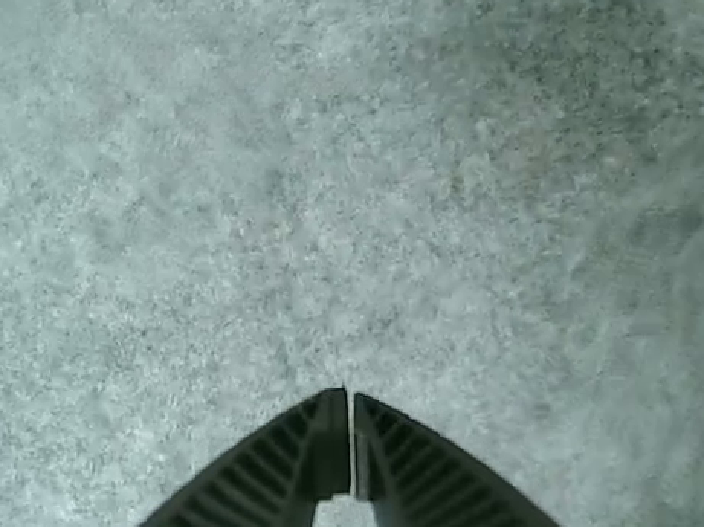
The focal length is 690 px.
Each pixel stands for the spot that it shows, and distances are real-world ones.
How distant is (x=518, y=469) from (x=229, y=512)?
17.9 cm

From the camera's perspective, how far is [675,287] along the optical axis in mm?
235

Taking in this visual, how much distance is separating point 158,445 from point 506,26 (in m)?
0.20

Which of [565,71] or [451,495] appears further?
[565,71]

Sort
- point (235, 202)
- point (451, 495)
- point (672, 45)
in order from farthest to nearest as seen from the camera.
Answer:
1. point (235, 202)
2. point (672, 45)
3. point (451, 495)

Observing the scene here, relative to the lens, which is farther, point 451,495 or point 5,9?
point 5,9

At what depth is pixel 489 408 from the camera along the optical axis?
251 mm

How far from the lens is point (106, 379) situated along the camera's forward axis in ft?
0.91

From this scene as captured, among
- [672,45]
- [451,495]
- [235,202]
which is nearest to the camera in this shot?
[451,495]

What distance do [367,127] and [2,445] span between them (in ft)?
0.65

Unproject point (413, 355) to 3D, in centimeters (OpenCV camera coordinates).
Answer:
(2.3, 3.4, 25.4)

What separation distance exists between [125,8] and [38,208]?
0.268ft

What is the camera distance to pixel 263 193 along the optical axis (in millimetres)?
255

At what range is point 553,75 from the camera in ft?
0.77

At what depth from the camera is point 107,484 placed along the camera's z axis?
0.28m

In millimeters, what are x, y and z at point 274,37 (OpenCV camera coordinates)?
(-27, -79, 248)

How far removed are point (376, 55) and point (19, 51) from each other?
0.13 m

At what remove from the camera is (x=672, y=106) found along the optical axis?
0.23m

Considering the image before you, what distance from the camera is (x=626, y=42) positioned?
228 mm

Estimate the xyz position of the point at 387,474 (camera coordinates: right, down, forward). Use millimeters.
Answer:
(6, 33, 107)

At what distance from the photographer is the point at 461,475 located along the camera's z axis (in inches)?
4.07
